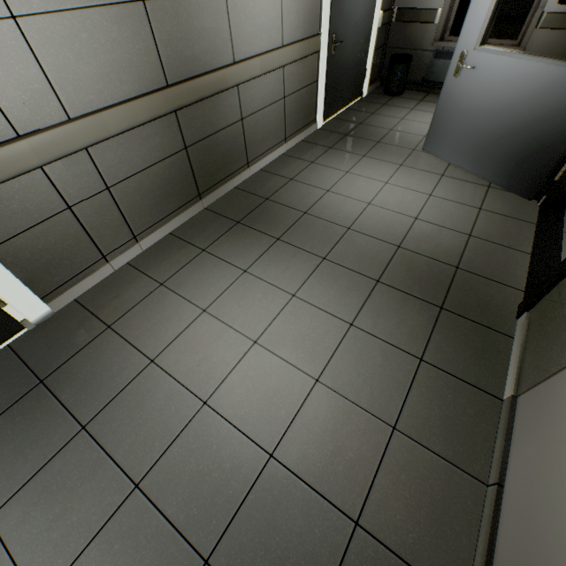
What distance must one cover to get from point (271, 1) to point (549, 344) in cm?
365

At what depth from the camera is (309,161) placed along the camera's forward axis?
3734 mm

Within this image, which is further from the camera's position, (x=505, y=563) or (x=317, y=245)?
(x=317, y=245)

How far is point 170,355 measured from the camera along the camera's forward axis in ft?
6.40

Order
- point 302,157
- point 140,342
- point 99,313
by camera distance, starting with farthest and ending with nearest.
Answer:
point 302,157 → point 99,313 → point 140,342

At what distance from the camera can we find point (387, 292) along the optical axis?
2.25m

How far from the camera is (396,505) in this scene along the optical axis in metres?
1.38

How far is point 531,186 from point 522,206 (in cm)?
20

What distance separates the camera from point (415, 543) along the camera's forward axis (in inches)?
50.9

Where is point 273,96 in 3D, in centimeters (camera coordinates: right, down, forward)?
(-11, -219, 333)

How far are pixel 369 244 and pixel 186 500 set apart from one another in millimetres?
2283

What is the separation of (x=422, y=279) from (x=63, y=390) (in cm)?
271

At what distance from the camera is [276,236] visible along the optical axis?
9.02 ft

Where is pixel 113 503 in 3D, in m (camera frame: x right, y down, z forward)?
(-0.85, 1.11, 1.43)

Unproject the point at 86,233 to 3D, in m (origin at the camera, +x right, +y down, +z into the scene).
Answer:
(-1.53, -0.39, 2.20)

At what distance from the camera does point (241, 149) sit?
3.24 meters

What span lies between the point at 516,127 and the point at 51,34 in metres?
3.80

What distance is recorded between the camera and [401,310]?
2.13 m

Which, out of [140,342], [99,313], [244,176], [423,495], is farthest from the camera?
[244,176]

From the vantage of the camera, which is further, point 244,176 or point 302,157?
point 302,157

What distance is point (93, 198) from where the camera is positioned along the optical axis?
2139 millimetres

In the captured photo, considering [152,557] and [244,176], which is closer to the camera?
[152,557]

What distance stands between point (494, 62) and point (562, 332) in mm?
2766
